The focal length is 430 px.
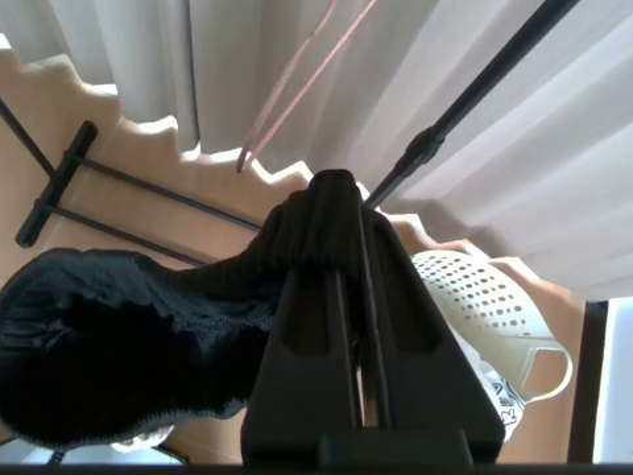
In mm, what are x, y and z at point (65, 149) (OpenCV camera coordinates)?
(-742, -259, 1251)

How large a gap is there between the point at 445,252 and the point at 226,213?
648 mm

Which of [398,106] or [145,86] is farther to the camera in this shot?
[145,86]

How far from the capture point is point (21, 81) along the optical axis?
1.284m

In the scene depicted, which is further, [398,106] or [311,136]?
[311,136]

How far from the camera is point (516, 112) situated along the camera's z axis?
32.37 inches

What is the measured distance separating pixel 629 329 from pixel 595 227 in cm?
46.4

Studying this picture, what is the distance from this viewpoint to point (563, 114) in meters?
0.796

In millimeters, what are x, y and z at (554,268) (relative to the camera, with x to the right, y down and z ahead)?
(764, 99, 1374)

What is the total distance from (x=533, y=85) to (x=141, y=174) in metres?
1.057

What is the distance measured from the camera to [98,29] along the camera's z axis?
102.0 centimetres

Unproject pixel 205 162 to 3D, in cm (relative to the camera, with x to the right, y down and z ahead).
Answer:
(-35.0, -23.4, 134.5)

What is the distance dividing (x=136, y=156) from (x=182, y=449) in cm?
84.5

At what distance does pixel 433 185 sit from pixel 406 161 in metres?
0.642

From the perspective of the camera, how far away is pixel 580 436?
1330 mm

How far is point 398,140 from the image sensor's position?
1.069 m

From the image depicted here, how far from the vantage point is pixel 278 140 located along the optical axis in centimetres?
119.7

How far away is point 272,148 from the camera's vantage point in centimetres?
124.3

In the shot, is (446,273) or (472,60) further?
(446,273)

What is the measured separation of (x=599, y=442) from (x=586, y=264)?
1.739 ft

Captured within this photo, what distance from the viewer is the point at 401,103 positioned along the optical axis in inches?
35.74

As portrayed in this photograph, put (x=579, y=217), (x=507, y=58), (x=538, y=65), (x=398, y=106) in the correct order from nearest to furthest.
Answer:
(x=507, y=58)
(x=538, y=65)
(x=398, y=106)
(x=579, y=217)

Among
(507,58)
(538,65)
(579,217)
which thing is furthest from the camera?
(579,217)
